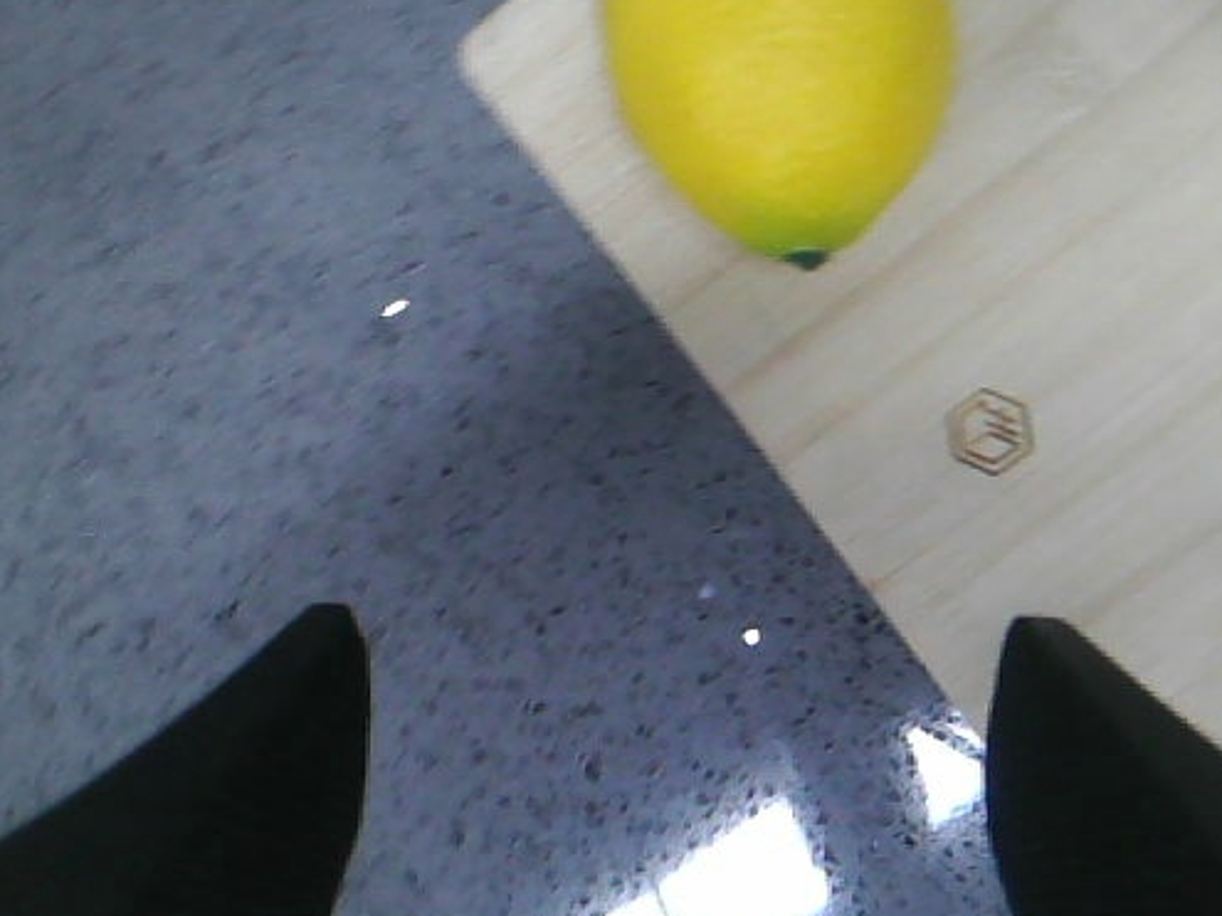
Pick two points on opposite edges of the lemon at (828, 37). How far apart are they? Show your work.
Real size ≈ 6.2 cm
Opposite edges: (606, 37), (954, 37)
Apparent size = 954 − 606 = 348 px
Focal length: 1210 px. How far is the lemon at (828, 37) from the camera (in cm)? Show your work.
Depth = focal length × real size ÷ apparent size = 1210 × 6.2 ÷ 348 = 21.6 cm
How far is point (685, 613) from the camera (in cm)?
26.9
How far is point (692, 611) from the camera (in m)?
0.269
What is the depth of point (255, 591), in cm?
28.0
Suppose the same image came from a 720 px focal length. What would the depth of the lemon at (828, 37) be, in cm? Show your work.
Depth = focal length × real size ÷ apparent size = 720 × 6.2 ÷ 348 = 12.8 cm
